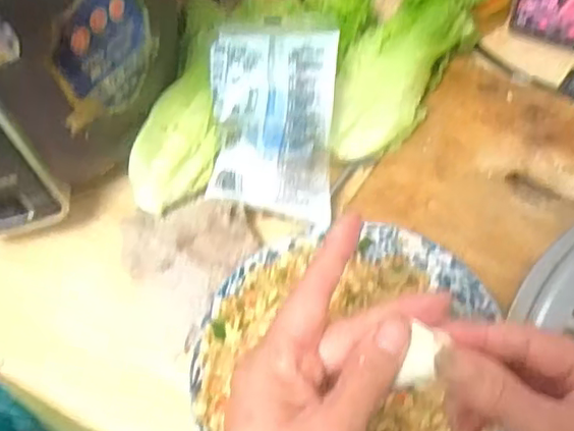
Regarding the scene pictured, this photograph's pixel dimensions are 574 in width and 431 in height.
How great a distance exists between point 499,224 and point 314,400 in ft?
0.947

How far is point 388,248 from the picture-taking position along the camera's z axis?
458 mm

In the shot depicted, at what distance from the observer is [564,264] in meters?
0.465

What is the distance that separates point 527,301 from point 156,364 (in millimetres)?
271

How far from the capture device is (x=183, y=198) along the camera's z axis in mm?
532

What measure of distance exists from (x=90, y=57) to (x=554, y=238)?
1.173 feet

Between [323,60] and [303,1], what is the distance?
0.462 ft

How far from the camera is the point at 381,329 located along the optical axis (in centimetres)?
28.0

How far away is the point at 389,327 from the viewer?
279mm

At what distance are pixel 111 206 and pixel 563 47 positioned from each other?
440 millimetres

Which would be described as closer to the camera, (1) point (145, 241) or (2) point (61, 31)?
(2) point (61, 31)

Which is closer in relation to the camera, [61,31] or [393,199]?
[61,31]

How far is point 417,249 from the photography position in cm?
45.1

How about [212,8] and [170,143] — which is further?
[212,8]

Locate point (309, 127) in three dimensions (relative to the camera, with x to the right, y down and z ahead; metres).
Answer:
(0.018, -0.068, 0.501)

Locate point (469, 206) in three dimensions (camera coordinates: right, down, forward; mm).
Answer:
(145, -7, 507)

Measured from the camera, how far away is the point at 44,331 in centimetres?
52.4

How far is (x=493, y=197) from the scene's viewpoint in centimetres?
51.0

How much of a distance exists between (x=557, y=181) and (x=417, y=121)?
0.122m

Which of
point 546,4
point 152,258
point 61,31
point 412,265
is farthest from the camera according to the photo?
point 546,4

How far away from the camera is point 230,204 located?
1.647 feet

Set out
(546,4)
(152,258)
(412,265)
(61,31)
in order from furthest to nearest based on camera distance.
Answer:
(546,4), (152,258), (412,265), (61,31)

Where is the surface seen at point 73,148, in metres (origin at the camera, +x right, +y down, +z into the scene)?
(-0.168, -0.053, 0.526)
